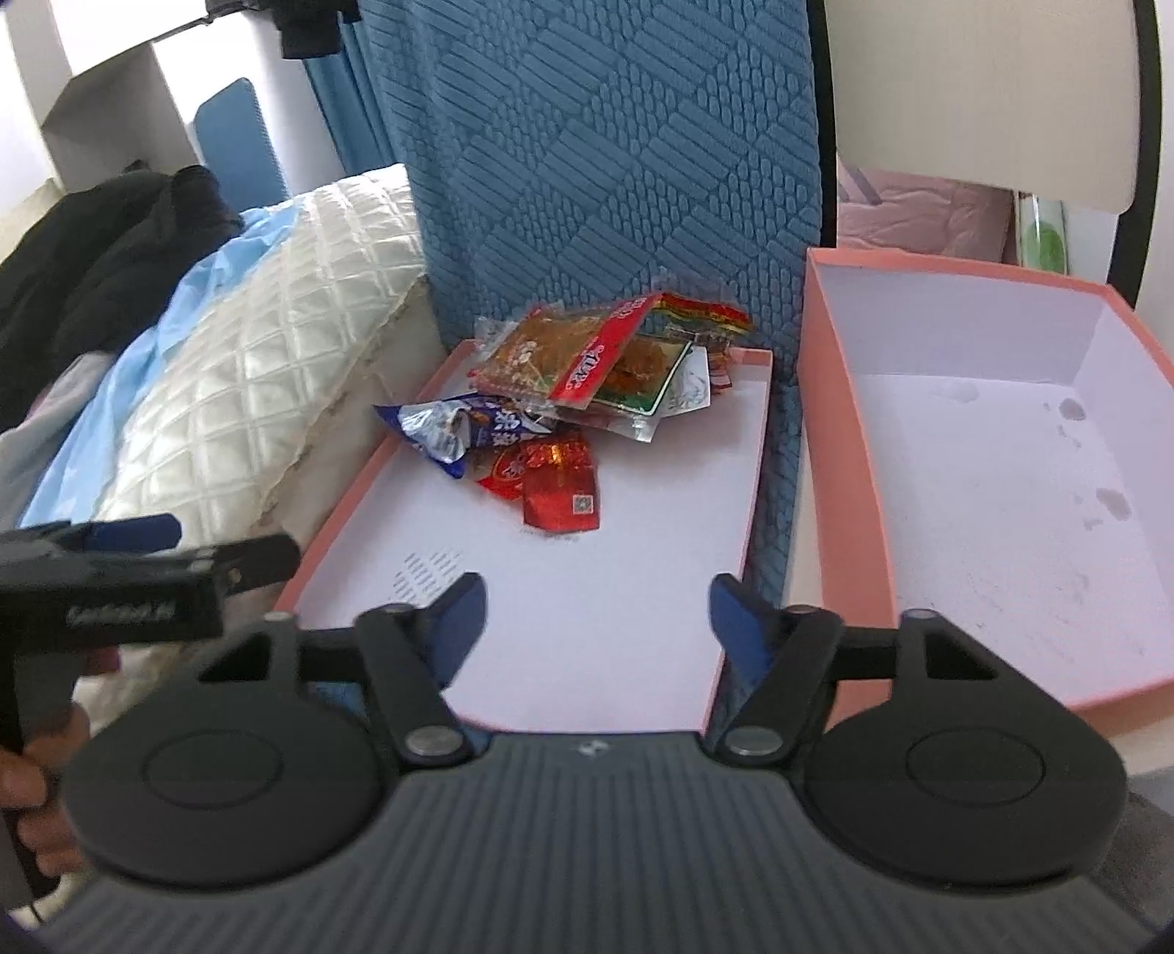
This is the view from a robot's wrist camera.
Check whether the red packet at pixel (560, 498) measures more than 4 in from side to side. no
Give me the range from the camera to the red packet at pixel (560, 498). 364 mm
